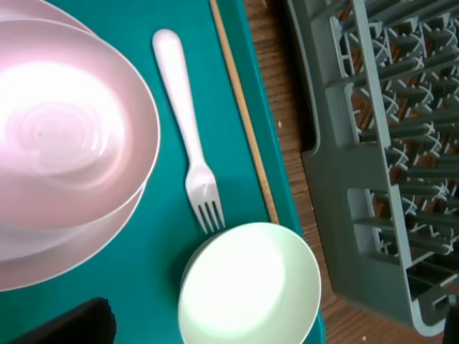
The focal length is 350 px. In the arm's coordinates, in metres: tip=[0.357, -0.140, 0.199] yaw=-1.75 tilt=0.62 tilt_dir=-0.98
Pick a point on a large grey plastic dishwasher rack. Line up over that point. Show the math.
Large grey plastic dishwasher rack: at (454, 84)
Where the gripper would land: (162, 225)
Gap right in the picture ≈ 0.302 m
Gap up in the picture ≈ 0.145 m
Picture right, in the arm's axes = (cos(yaw), sin(yaw)) = (cos(-1.75), sin(-1.75)) = (-0.178, -0.984)
Picture up, in the arm's axes = (-sin(yaw), cos(yaw)) = (0.984, -0.178)
Move = gap right × picture right + gap up × picture up = 0.302 × (-0.178, -0.984) + 0.145 × (0.984, -0.178) = (0.089, -0.323) m
New position = tip + move = (0.357, -0.140) + (0.089, -0.323) = (0.446, -0.463) m
Distance to move = √(0.089² + (-0.323)²) = 0.335 m
Lined up already (within 0.02 m)? 0.335 ≥ 0.02, so no
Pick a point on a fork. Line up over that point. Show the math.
Fork: at (199, 181)
Where the gripper would land: (162, 225)
Gap right in the picture ≈ 0.028 m
Gap up in the picture ≈ 0.036 m
Picture right, in the arm's axes = (cos(yaw), sin(yaw)) = (cos(-1.75), sin(-1.75)) = (-0.178, -0.984)
Picture up, in the arm's axes = (-sin(yaw), cos(yaw)) = (0.984, -0.178)
Move = gap right × picture right + gap up × picture up = 0.028 × (-0.178, -0.984) + 0.036 × (0.984, -0.178) = (0.030, -0.034) m
New position = tip + move = (0.357, -0.140) + (0.030, -0.034) = (0.387, -0.174) m
Distance to move = √(0.030² + (-0.034)²) = 0.045 m
Lined up already (within 0.02 m)? 0.045 ≥ 0.02, so no
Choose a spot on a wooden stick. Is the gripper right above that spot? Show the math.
Wooden stick: at (263, 181)
Where the gripper would land: (162, 225)
Gap right in the picture ≈ 0.086 m
Gap up in the picture ≈ 0.036 m
Picture right, in the arm's axes = (cos(yaw), sin(yaw)) = (cos(-1.75), sin(-1.75)) = (-0.178, -0.984)
Picture up, in the arm's axes = (-sin(yaw), cos(yaw)) = (0.984, -0.178)
Move = gap right × picture right + gap up × picture up = 0.086 × (-0.178, -0.984) + 0.036 × (0.984, -0.178) = (0.020, -0.091) m
New position = tip + move = (0.357, -0.140) + (0.020, -0.091) = (0.377, -0.231) m
Distance to move = √(0.020² + (-0.091)²) = 0.093 m
Lined up (within 0.02 m)? 0.093 ≥ 0.02, so no
